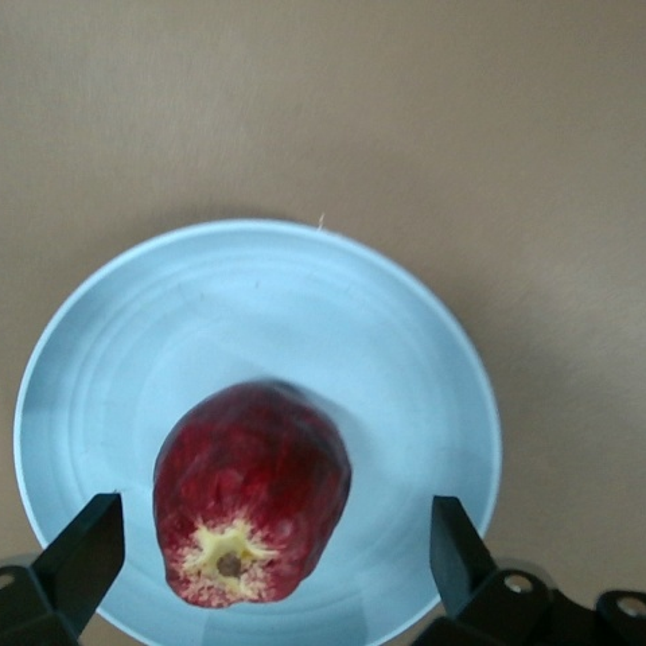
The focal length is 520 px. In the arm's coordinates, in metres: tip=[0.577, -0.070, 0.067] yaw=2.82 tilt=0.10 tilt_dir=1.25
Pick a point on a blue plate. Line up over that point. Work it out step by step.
Blue plate: at (214, 306)
Where the gripper would land: (277, 526)
Gap right in the image: about -0.030 m
Gap up in the image: about 0.061 m
Image right, in the arm's axes = (cos(yaw), sin(yaw)) = (cos(2.82), sin(2.82)) = (-0.949, 0.316)
Image up, in the arm's axes = (-sin(yaw), cos(yaw)) = (-0.316, -0.949)
Move = gap right * image right + gap up * image up = -0.030 * (-0.949, 0.316) + 0.061 * (-0.316, -0.949) = (0.009, -0.067) m
Goal = tip + move = (0.577, -0.070) + (0.009, -0.067) = (0.586, -0.137) m
Length of the move = sqrt(0.009^2 + (-0.067)^2) = 0.068 m
Lined up before the move (within 0.02 m)? 0.068 >= 0.02, so no
